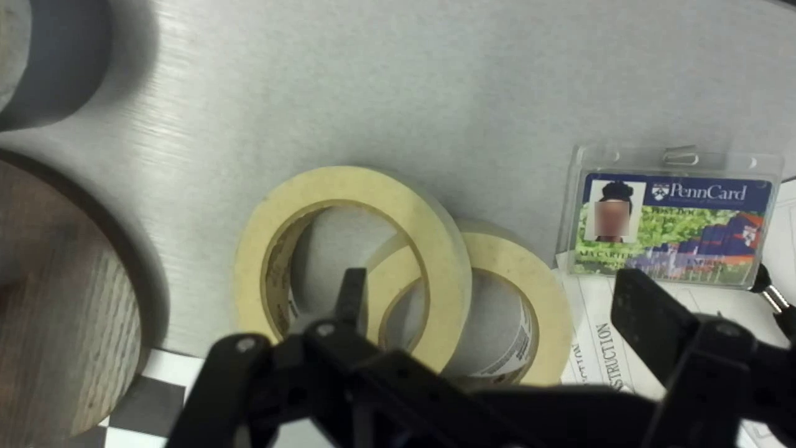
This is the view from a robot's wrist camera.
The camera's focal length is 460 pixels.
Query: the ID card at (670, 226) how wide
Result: around 5.3 centimeters
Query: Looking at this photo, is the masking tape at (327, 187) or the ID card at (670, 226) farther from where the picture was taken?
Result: the ID card
